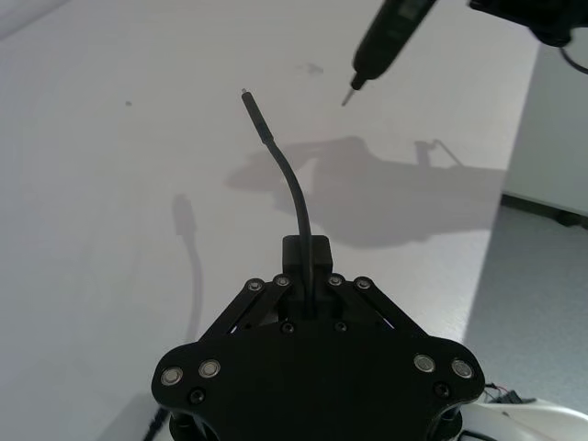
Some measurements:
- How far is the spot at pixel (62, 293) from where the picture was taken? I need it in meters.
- I'd estimate 0.265m.
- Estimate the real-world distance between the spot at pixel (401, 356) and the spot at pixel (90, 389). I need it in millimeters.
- Around 213mm, point to point.
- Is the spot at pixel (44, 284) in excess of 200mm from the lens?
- yes
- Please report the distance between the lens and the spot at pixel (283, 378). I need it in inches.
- Estimated at 3.9in.
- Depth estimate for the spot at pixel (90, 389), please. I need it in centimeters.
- 22.9cm or so.
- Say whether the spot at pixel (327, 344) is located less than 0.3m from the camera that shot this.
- yes
